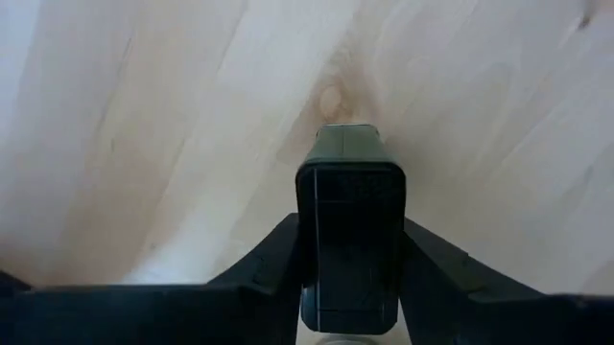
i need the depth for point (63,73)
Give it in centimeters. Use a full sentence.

The distance between the lens and point (63,73) is 16.7 cm.

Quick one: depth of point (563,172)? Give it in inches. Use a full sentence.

Measured from the camera, point (563,172) is 6.3 in away.

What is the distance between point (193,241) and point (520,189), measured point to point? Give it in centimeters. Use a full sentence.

The distance separating point (193,241) and point (520,189) is roughly 19.0 cm.

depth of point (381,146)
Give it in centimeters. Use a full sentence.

The estimated depth of point (381,146) from the camera is 9.8 cm.

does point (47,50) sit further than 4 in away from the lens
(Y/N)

Y

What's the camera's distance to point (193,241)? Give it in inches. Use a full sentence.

The camera is separated from point (193,241) by 7.5 in.

